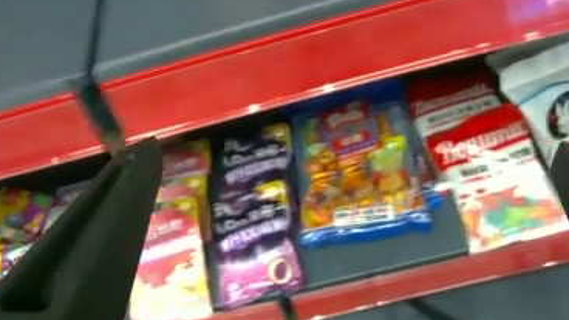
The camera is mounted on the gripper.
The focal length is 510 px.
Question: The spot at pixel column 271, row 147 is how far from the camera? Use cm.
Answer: 73.0

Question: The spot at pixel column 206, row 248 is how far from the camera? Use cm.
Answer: 68.8

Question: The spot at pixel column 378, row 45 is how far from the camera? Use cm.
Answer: 27.5

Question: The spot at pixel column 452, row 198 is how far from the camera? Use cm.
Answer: 62.4

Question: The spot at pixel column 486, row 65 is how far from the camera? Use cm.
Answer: 71.2

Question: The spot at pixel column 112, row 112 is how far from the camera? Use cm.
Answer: 30.8

